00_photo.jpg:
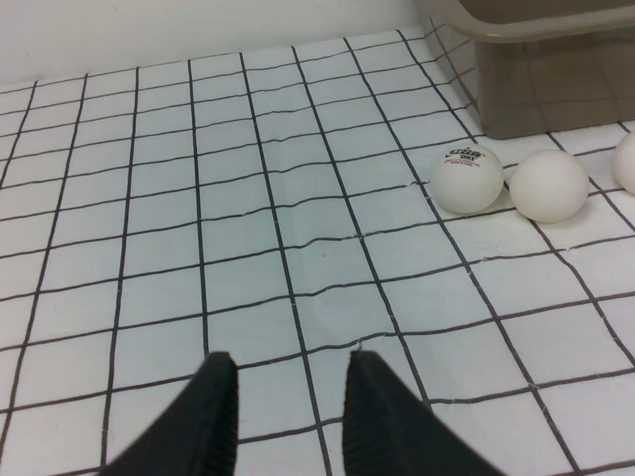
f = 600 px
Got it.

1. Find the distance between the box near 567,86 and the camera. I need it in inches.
14.8 in
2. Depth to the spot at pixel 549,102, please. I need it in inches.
15.1 in
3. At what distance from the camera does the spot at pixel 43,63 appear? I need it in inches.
21.1 in
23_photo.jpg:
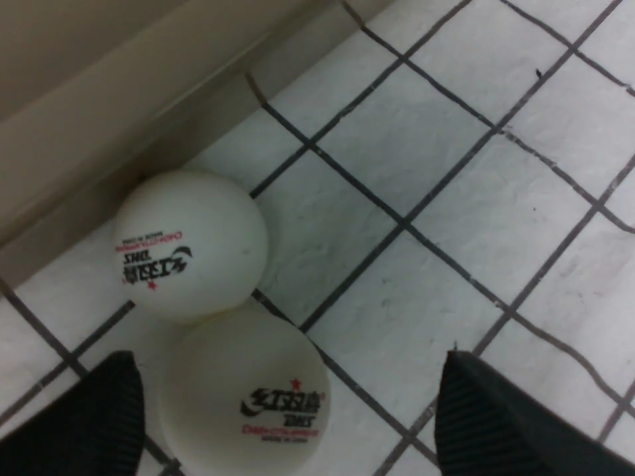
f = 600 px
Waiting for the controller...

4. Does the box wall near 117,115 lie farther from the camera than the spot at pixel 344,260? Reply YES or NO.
NO
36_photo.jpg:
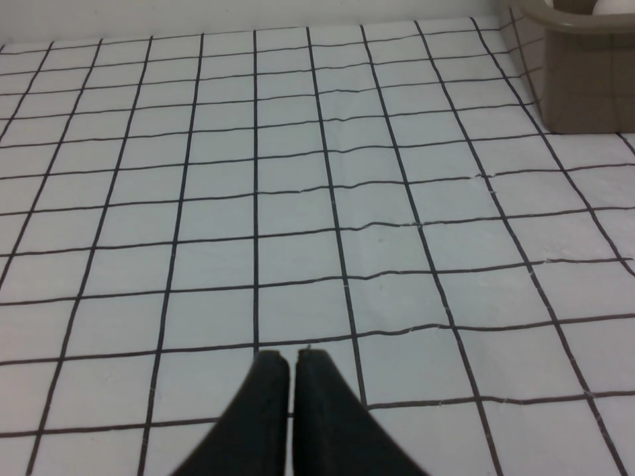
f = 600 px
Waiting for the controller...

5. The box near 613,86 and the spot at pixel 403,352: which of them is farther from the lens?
The box near 613,86
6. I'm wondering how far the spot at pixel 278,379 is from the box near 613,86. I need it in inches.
13.2 in
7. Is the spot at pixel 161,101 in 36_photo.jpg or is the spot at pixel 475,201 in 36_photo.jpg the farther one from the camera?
The spot at pixel 161,101 in 36_photo.jpg
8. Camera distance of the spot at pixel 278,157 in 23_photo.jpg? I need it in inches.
7.4 in
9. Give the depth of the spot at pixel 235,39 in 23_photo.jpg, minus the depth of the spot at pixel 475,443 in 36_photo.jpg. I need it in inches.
-6.0 in
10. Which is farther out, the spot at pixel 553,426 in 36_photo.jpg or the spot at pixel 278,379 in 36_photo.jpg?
The spot at pixel 553,426 in 36_photo.jpg
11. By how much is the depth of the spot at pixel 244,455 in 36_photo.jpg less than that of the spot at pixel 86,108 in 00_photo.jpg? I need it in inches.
16.3 in
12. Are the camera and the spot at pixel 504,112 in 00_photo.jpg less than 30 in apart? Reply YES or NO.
YES
